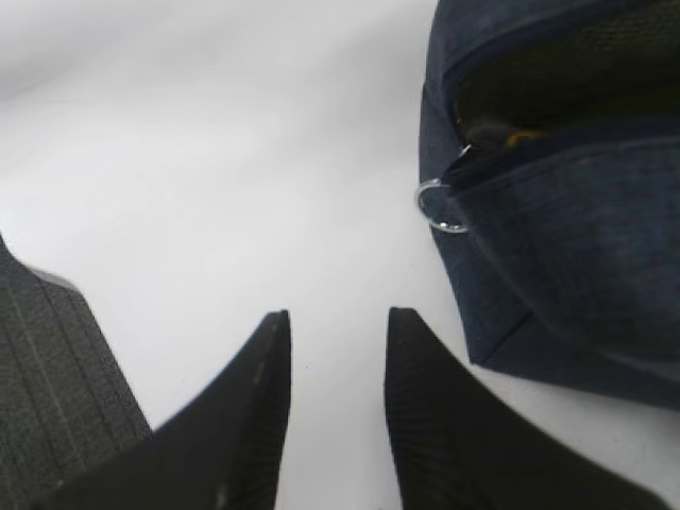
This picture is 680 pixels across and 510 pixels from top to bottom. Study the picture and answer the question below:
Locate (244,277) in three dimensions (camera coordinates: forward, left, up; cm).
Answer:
(30.2, 5.7, -2.5)

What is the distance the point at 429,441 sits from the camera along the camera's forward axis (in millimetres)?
78

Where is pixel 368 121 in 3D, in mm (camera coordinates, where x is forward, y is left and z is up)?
(368, -18, 81)

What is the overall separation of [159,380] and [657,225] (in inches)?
9.34

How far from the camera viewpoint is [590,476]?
6.1 centimetres

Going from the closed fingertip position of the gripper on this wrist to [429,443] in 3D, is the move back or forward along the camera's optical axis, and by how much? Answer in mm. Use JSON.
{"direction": "back", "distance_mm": 43}

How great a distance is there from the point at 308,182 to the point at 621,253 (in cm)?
24.5

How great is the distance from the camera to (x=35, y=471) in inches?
40.83

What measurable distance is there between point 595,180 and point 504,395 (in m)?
0.164

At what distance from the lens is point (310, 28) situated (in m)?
0.438

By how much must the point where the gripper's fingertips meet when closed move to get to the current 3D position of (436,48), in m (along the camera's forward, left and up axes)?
(0.065, -0.035, 0.092)

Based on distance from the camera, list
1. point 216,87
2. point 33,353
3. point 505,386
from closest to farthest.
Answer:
point 505,386 < point 216,87 < point 33,353

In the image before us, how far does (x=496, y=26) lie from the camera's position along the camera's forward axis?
0.526 ft

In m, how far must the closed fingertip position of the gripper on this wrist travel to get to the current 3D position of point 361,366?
0.150

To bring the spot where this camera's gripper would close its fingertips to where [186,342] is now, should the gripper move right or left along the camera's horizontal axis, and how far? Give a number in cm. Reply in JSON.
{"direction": "left", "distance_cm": 8.3}

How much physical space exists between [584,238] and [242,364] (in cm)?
7.8

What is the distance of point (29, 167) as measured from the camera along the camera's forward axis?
371mm

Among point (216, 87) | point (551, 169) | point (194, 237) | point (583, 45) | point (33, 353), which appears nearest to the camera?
point (551, 169)

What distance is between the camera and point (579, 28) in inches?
6.32

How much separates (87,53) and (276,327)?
0.433 m

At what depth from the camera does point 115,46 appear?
0.448 m

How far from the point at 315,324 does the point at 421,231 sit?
85mm

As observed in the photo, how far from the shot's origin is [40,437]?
42.29 inches

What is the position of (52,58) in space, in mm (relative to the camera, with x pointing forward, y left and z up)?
(446, 246, 150)

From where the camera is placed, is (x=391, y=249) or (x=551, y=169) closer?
(x=551, y=169)

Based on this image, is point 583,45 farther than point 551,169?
Yes
